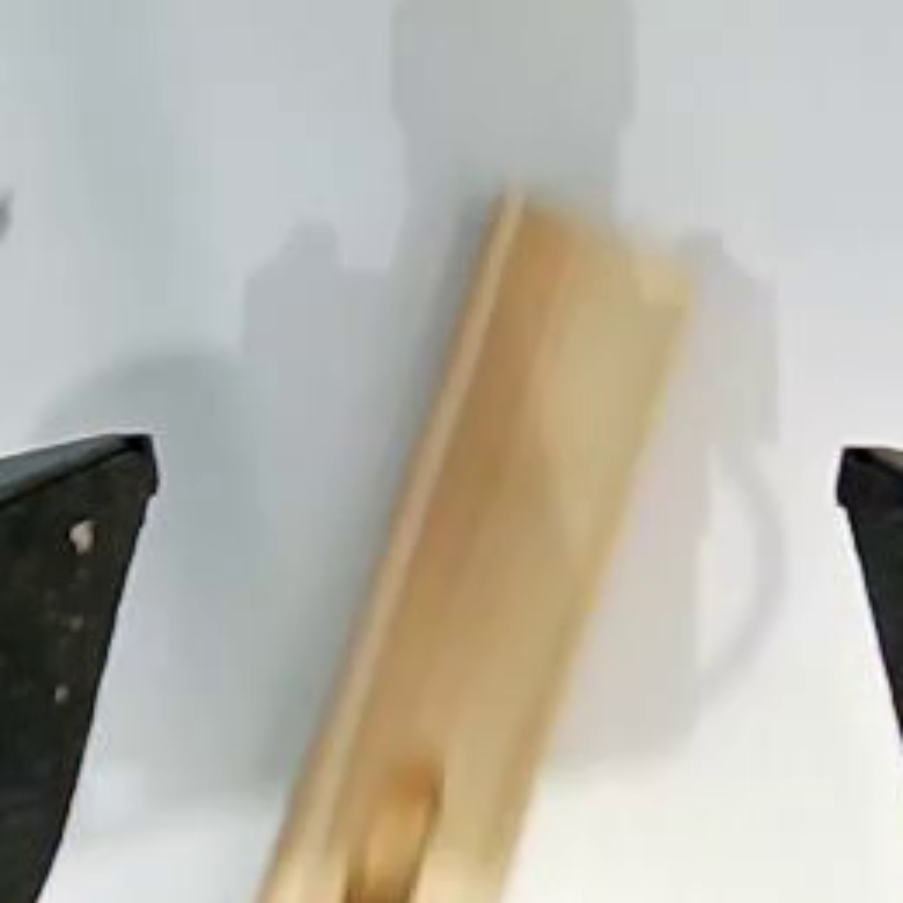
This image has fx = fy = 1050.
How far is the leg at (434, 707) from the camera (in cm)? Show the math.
Physical span ≈ 3.3 cm
Edges: (342, 678), (547, 744)
Span in the image = sqrt((547 - 342)^2 + (744 - 678)^2) = 215 px
Distance from the camera = focal length * physical span / span in the image = 1050 * 3.3 / 215 = 16.1 cm
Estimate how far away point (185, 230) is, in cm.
18.9
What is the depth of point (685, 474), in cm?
17.9
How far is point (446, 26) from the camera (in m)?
0.189
